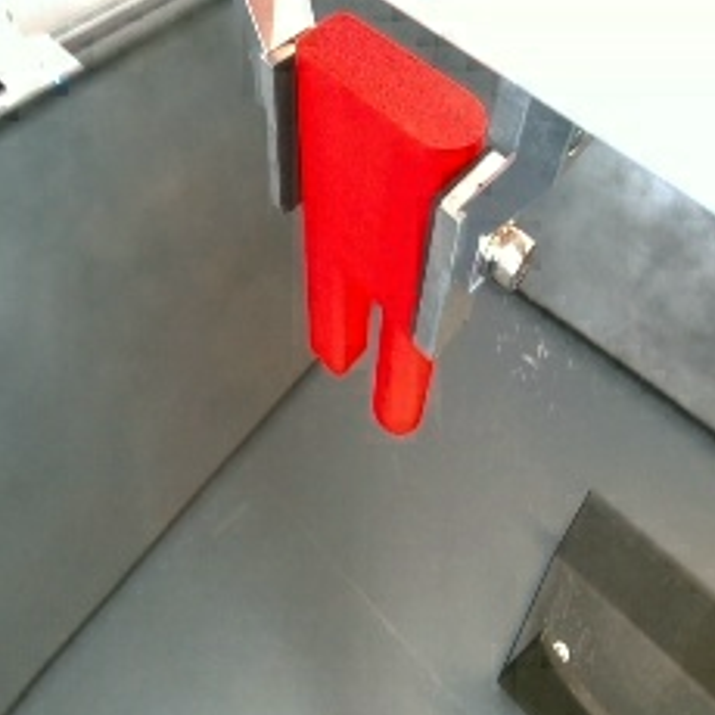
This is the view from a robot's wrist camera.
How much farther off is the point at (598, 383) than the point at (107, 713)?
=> 131 millimetres
